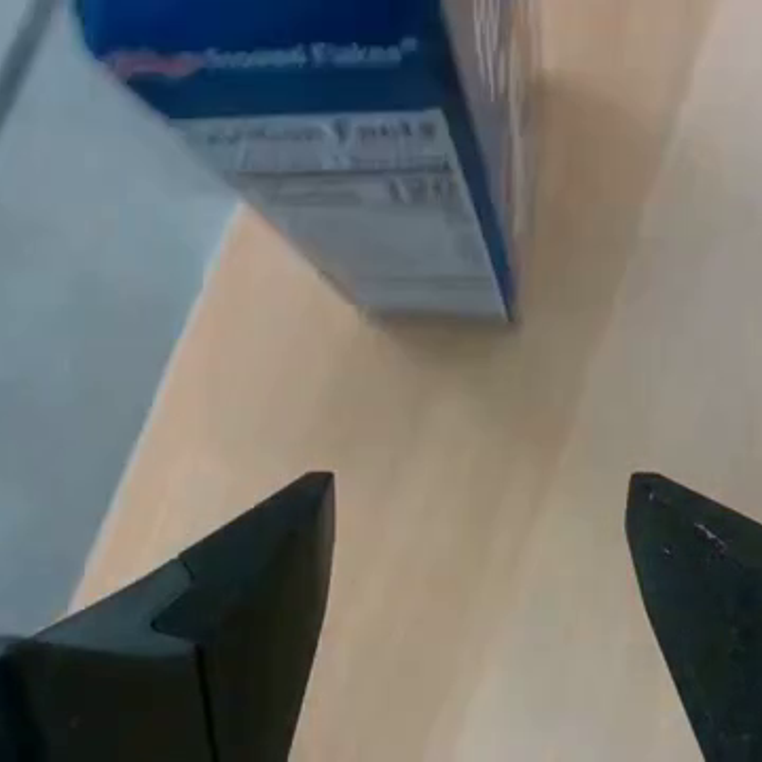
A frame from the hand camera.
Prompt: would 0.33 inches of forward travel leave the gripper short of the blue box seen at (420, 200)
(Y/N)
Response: Y

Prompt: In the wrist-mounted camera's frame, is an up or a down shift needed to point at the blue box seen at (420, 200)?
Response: up

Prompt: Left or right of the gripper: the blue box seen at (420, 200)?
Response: left

